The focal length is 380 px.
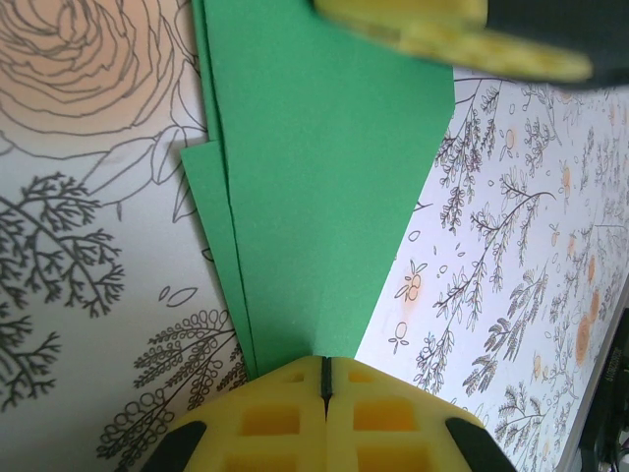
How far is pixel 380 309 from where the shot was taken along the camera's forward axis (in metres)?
0.12

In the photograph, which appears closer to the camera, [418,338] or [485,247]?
[418,338]

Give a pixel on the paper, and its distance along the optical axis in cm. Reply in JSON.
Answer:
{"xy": [324, 197], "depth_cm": 9.4}

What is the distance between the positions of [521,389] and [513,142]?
0.13 m

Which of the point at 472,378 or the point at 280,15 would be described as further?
the point at 472,378

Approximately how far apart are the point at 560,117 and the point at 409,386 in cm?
21.8

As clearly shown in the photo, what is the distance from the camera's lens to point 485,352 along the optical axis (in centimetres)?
16.9

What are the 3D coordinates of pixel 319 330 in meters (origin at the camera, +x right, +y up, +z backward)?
(0.000, -0.024, -0.096)

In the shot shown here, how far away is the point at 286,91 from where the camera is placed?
0.08 m

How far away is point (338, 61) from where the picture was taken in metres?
0.10

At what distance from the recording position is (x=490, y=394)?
177 millimetres

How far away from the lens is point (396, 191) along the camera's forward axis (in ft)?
0.38

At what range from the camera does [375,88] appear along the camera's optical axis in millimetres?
105

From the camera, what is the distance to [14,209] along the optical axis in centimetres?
5.4

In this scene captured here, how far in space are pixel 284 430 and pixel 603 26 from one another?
3.58 inches

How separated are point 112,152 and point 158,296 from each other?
0.085 feet

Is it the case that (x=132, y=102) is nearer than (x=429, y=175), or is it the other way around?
(x=132, y=102)

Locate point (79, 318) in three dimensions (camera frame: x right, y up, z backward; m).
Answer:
(-0.038, -0.013, -0.061)
